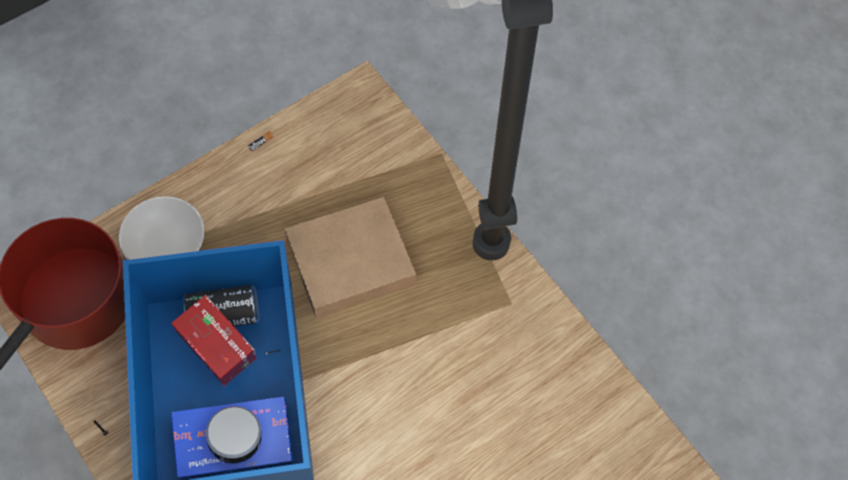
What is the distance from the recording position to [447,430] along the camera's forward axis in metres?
1.85

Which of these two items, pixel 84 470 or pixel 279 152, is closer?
pixel 279 152

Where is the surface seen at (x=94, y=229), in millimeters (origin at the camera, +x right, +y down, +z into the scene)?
(-563, -18, 1881)

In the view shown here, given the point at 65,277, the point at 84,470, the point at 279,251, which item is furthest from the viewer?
the point at 84,470

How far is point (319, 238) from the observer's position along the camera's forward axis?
1.94m

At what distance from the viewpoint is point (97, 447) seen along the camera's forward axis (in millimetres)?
1816

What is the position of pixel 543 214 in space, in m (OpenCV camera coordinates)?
(0.297, -0.063, 2.742)

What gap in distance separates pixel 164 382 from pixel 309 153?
1.662 ft

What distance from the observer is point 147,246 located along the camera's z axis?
6.467 ft

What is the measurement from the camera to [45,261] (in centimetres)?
195.3

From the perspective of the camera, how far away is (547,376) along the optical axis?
189.7cm

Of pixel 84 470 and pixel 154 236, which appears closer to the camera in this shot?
pixel 154 236

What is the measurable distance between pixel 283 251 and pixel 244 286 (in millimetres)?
127

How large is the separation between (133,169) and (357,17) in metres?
0.73

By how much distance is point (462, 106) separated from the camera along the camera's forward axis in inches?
113.02

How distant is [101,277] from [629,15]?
1703mm

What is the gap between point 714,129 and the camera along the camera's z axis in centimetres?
286.8
